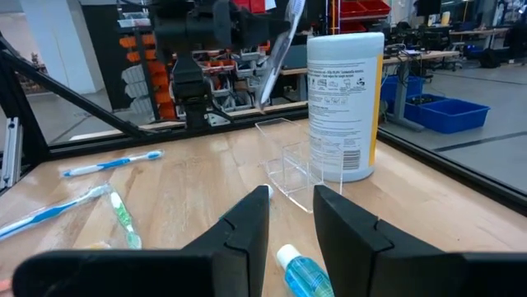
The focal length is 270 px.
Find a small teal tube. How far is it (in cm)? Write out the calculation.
Position in the image: (300, 272)
Opposite edges: (285, 280), (319, 266)
Apparent size = sqrt((319 - 285)**2 + (280 - 266)**2) = 37 px
Actual size ~ 3.4 cm
Distance from the camera = focal length * actual size / apparent size = 270 * 3.4 / 37 = 24.8 cm
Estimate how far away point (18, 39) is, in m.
4.202
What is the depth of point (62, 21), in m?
4.227
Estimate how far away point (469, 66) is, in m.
5.437
